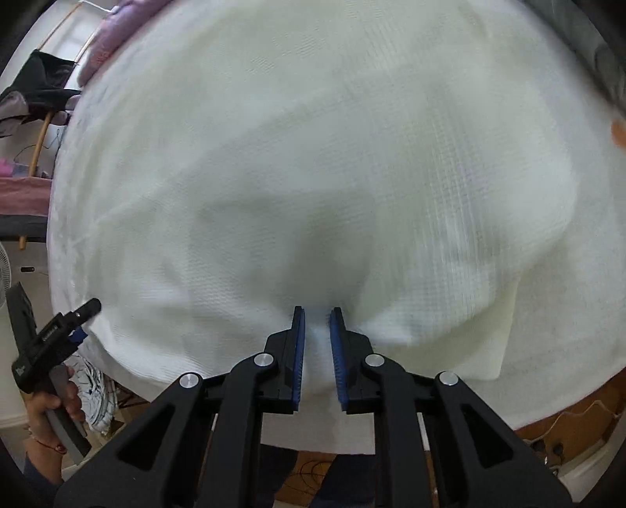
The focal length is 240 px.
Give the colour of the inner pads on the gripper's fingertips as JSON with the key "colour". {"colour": "blue"}
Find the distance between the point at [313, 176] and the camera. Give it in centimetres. Roughly 14.0cm from the viewpoint.
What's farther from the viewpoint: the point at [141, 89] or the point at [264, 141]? The farther one is the point at [141, 89].
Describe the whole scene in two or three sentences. A wide-angle view looks down past two black gripper fingers at a pale, textured cloth spread on a white surface. At the left, a hand grips a black device, with a patterned shoe below and fabrics hanging on a wooden rack above. Brown flooring with a white cable shows at the lower right.
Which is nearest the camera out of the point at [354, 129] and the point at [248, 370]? I'd say the point at [248, 370].
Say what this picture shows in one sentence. A black two-fingered gripper is held over a cream cloth lying on a larger white surface, with a person's hand holding a black device at the left.
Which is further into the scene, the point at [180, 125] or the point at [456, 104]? It's the point at [180, 125].
